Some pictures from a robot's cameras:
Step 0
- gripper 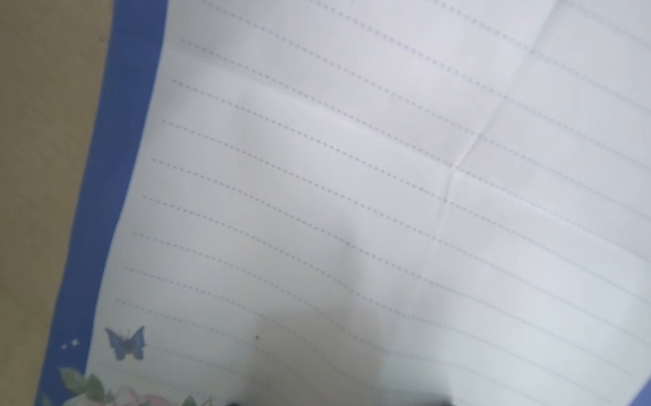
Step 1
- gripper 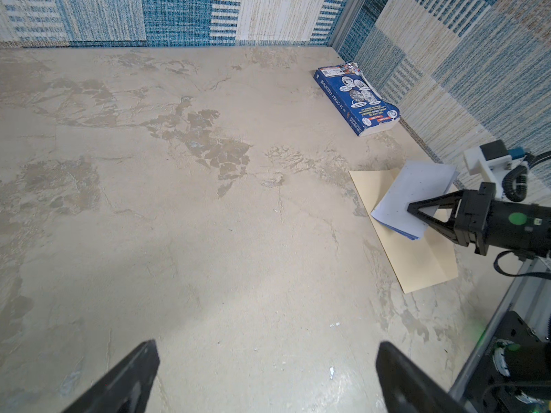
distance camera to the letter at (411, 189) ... 41.3 centimetres
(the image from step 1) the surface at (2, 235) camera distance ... 23.3 centimetres
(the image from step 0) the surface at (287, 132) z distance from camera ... 7.7 centimetres
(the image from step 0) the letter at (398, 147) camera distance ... 7.5 centimetres
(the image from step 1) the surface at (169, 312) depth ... 25.4 centimetres
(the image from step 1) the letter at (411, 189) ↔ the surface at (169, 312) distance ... 41.2 centimetres
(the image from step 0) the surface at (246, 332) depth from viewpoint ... 8.8 centimetres
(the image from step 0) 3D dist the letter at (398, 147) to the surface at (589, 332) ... 6.7 centimetres
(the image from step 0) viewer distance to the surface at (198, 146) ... 7.9 centimetres
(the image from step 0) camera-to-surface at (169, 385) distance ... 9.2 centimetres
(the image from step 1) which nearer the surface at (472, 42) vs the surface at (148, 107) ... the surface at (148, 107)
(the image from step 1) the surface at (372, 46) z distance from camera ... 66.9 centimetres
